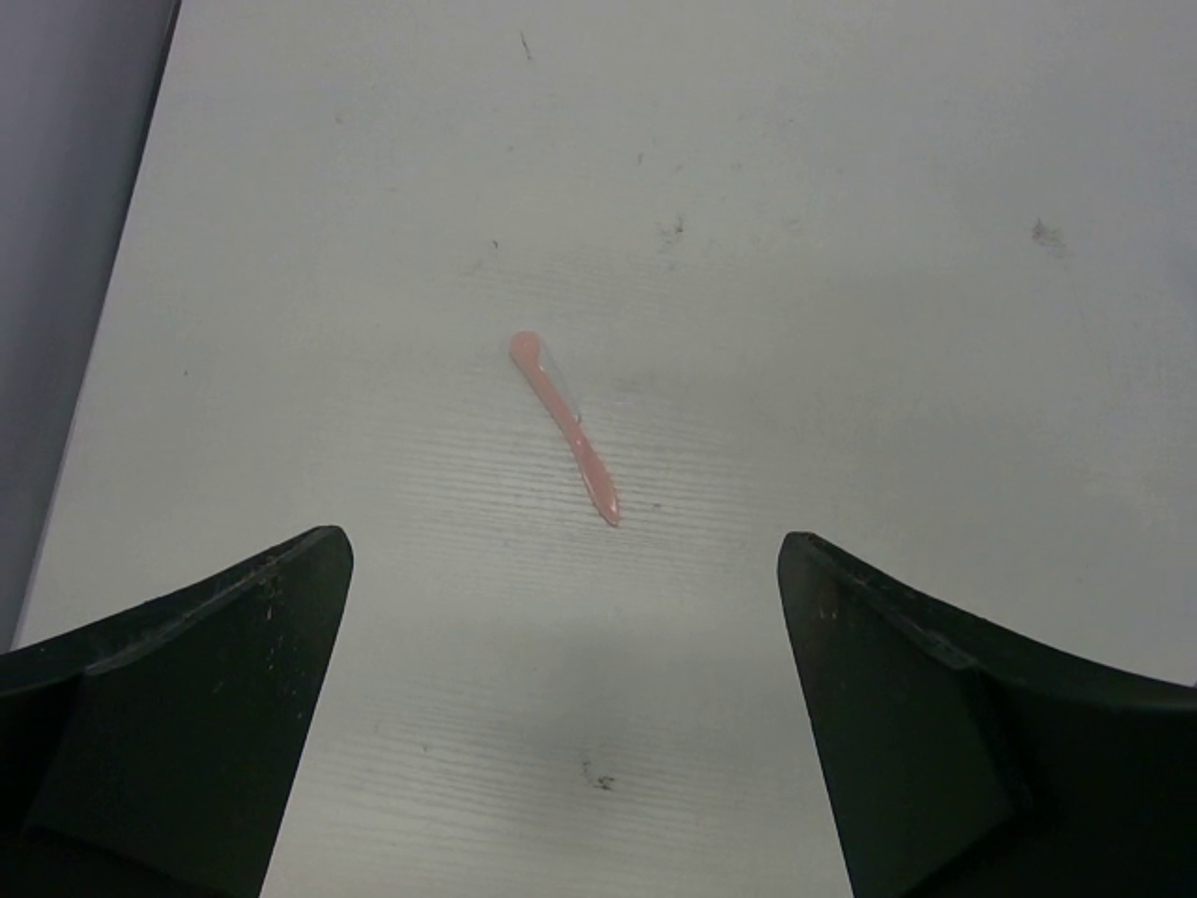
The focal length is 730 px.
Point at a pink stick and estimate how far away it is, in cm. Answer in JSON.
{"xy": [565, 427], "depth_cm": 35.9}
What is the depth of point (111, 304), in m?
0.370
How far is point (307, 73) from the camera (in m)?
0.391
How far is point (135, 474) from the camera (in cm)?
35.5
